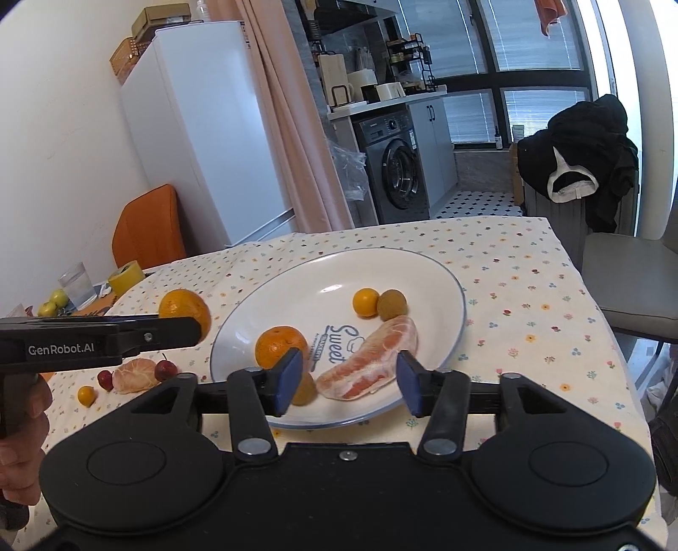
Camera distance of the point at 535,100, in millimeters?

Approximately 1849 mm

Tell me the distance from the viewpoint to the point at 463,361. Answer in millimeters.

Approximately 213 mm

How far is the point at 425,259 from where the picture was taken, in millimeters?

Approximately 276 mm

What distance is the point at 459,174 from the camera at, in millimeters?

Approximately 2511 mm

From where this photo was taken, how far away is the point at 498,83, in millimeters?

Approximately 1931 mm

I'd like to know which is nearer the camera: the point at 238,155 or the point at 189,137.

The point at 189,137

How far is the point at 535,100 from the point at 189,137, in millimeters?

Approximately 2403 mm

